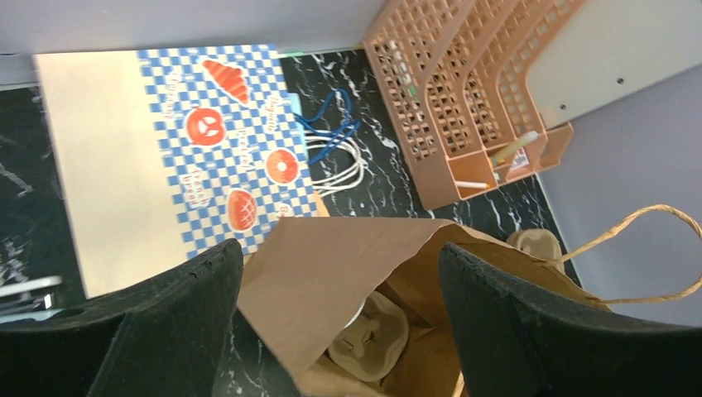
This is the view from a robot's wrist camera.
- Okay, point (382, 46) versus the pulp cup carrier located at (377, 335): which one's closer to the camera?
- The pulp cup carrier located at (377, 335)
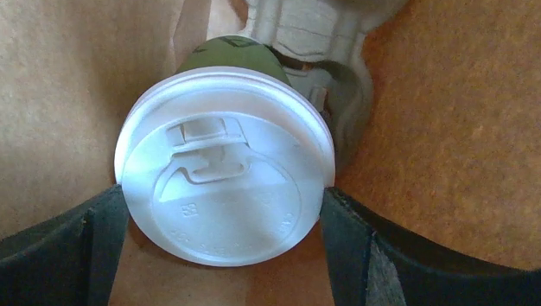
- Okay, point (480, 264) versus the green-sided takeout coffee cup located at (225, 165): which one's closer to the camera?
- Point (480, 264)
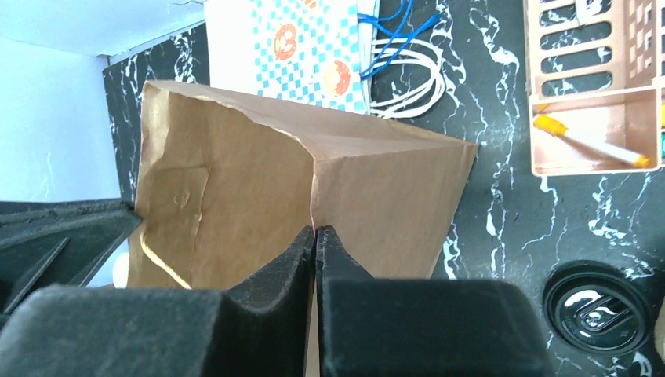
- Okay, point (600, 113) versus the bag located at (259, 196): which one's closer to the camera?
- The bag located at (259, 196)
